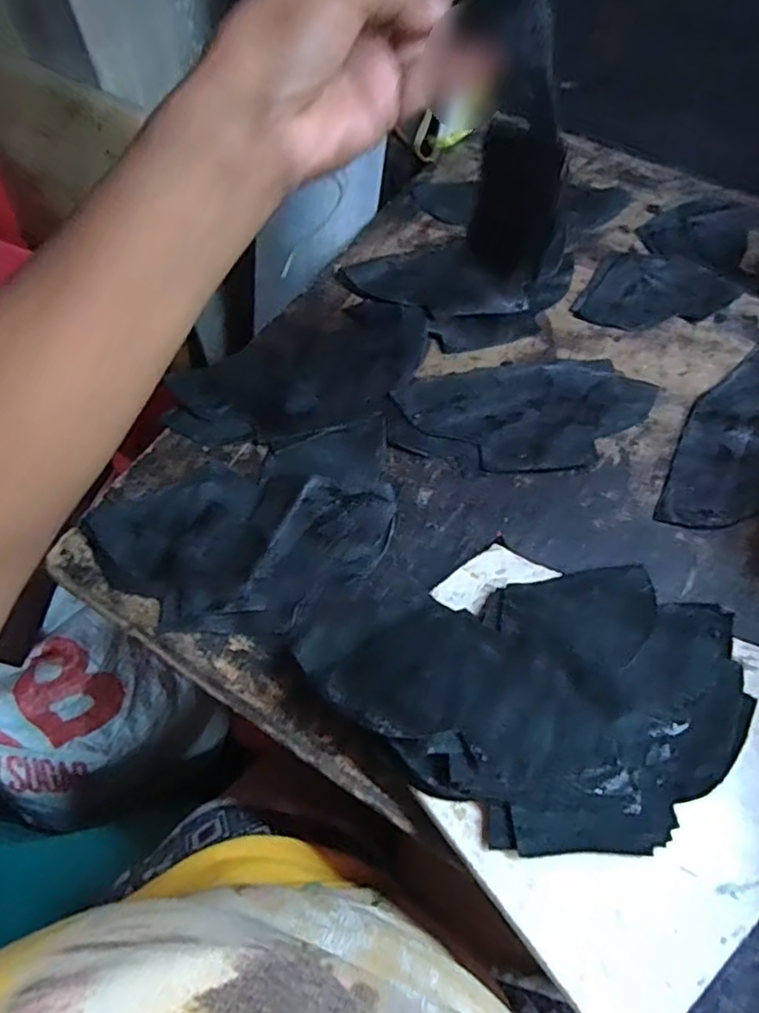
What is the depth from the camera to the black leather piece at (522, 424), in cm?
45.1
